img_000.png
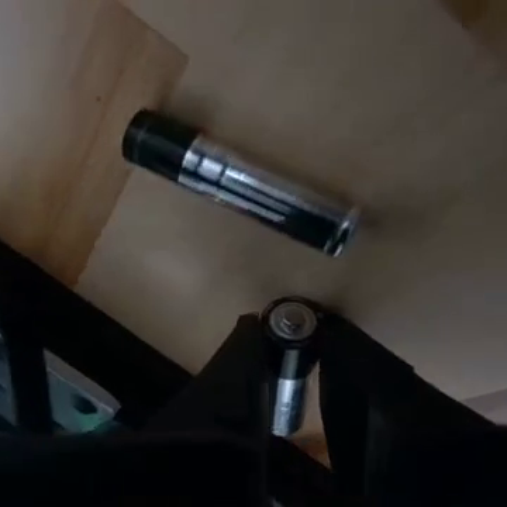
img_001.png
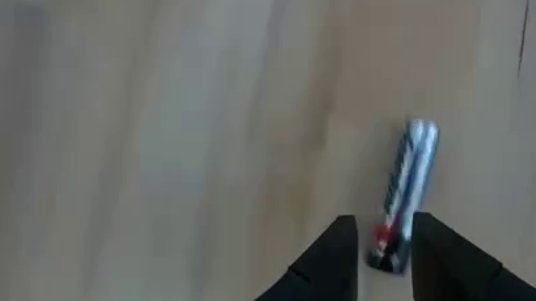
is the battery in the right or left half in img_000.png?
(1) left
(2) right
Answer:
(1)
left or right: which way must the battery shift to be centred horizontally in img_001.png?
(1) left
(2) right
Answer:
(1)
